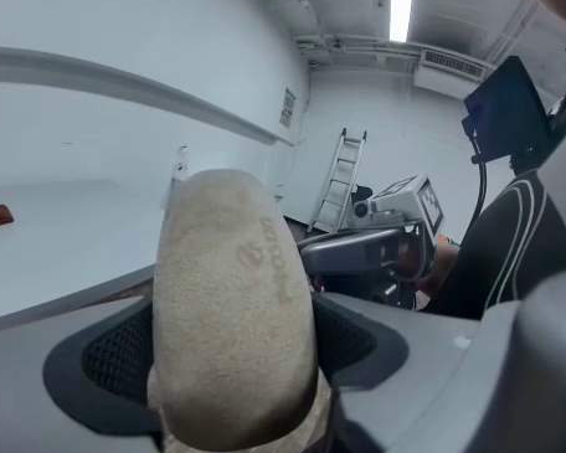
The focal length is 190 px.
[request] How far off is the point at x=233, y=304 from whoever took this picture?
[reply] roughly 7 cm
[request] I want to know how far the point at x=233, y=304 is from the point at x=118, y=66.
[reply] roughly 134 cm
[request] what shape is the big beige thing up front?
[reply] it's long and rounded, like a stretched oval with a curved top end.
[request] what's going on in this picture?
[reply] a wrist or gripper camera looks past a long beige padded object toward a white-walled room with a ladder, a dark screen on an arm, and another device with a marker-covered white box on it.
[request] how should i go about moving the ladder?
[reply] hold it by both side rails and keep it upright and steady so it doesn't tip or knock into anything nearby.
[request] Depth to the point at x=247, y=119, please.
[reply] roughly 180 cm
